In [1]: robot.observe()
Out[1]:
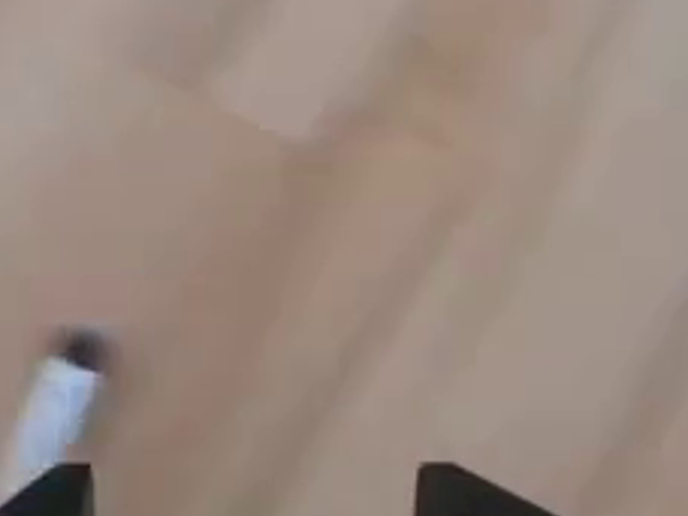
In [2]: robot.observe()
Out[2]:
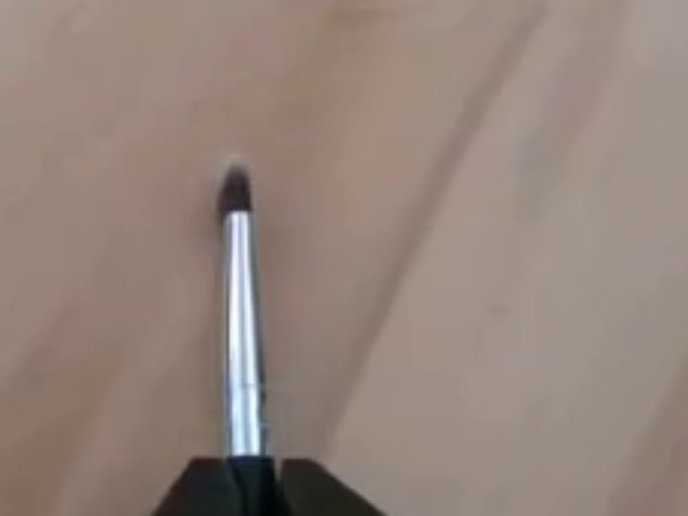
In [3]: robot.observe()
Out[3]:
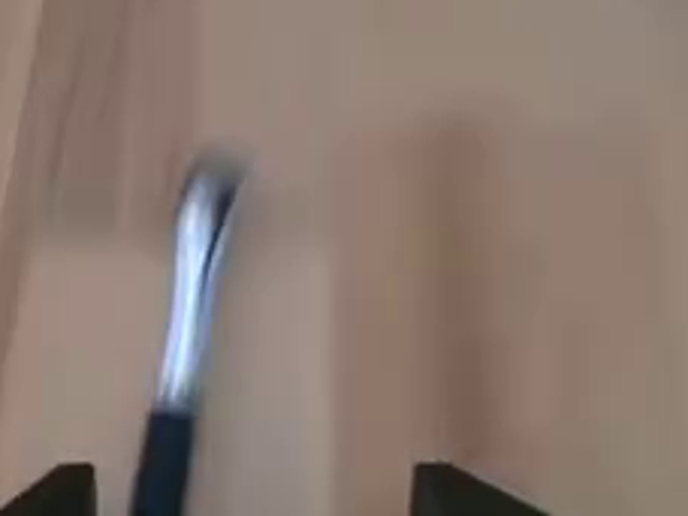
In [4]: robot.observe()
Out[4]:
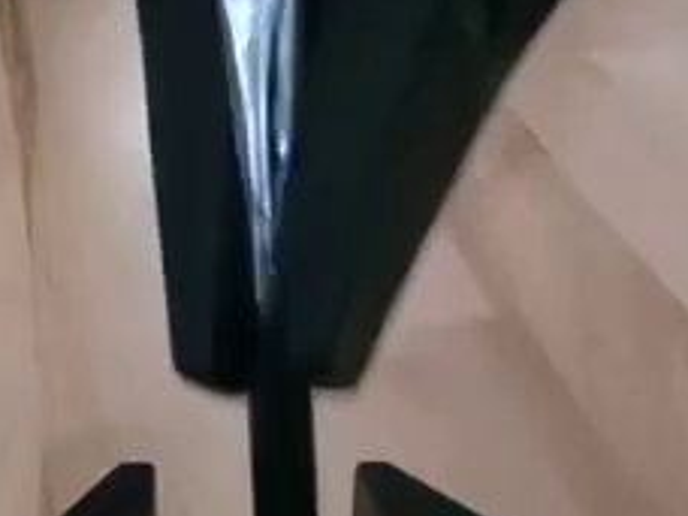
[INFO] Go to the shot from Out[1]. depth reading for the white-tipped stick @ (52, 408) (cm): 13.6
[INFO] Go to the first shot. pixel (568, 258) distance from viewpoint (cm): 16.4
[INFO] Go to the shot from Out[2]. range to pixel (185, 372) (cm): 9.3
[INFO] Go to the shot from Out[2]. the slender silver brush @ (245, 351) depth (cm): 9.5
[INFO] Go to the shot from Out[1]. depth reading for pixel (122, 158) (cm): 16.0
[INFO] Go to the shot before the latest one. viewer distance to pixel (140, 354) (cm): 12.5
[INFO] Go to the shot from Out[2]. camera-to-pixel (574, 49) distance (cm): 11.6
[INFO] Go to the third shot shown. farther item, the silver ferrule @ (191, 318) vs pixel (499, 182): pixel (499, 182)
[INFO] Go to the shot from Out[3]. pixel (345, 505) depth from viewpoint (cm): 11.8
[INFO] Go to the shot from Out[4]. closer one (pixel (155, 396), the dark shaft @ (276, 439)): dark shaft @ (276, 439)
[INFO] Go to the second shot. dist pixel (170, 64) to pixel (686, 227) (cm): 5.7
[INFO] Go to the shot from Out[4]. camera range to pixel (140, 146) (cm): 37.1
